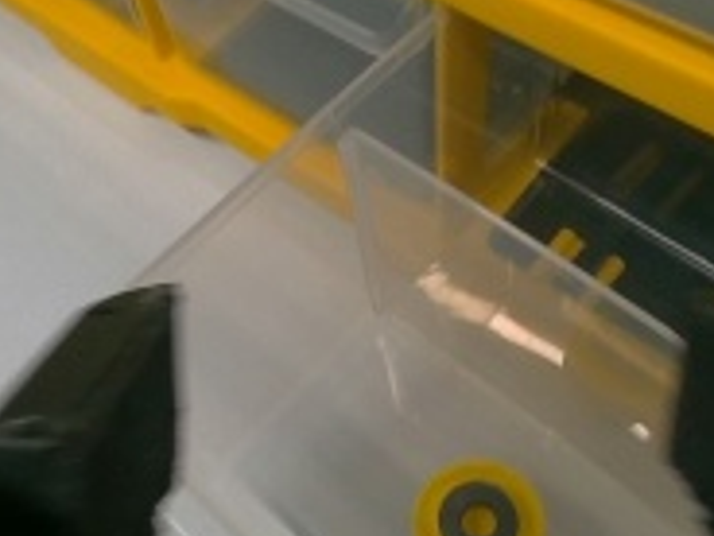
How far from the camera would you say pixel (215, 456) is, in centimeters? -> It's roughly 23.5 centimeters from the lens.
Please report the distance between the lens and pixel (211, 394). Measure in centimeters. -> Roughly 24.5 centimeters from the viewpoint.
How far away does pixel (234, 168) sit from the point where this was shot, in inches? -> It's roughly 11.5 inches from the lens.
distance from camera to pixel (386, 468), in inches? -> Roughly 9.0 inches.
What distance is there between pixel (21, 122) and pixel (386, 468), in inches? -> About 7.6 inches.
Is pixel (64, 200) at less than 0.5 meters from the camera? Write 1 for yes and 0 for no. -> 1
